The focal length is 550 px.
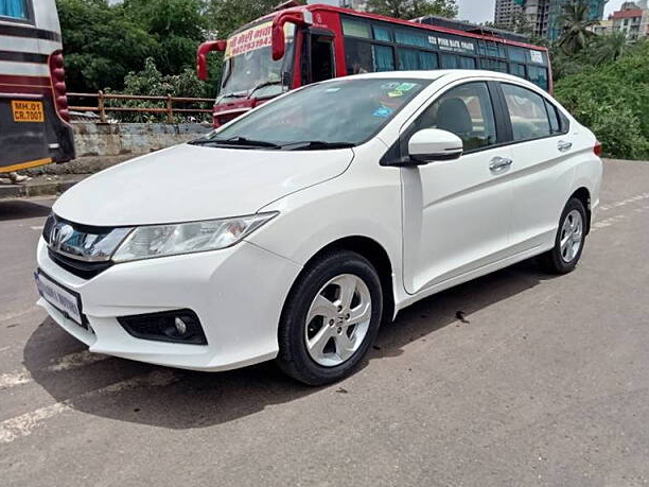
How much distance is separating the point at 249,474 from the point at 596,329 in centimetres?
257

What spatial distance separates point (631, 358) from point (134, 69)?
27033 millimetres

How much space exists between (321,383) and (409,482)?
785 mm

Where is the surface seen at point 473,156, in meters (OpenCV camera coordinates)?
(0.96, -0.56, 3.54)

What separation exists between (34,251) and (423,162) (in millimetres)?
4304

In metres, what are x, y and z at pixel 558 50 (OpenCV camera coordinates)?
(22.76, -18.78, 53.25)

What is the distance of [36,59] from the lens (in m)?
7.00

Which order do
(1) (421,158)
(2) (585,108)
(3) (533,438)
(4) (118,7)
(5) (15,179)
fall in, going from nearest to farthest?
(3) (533,438) → (1) (421,158) → (5) (15,179) → (2) (585,108) → (4) (118,7)

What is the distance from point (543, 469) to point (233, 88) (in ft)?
29.2

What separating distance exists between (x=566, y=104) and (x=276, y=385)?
2087 centimetres

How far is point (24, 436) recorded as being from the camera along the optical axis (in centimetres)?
239

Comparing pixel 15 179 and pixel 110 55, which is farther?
pixel 110 55

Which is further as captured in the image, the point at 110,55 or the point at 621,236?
the point at 110,55

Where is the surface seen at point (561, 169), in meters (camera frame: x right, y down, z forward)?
(1.90, -0.59, 4.38)

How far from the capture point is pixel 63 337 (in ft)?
11.1

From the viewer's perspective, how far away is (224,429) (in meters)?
2.46

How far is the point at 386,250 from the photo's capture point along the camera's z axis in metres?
3.01

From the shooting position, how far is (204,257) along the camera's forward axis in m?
2.36

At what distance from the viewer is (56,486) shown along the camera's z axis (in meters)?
2.08

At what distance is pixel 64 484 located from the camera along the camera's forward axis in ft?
6.86

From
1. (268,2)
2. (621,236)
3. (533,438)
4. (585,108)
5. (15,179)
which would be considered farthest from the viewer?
(268,2)

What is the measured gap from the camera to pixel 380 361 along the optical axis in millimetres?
3143
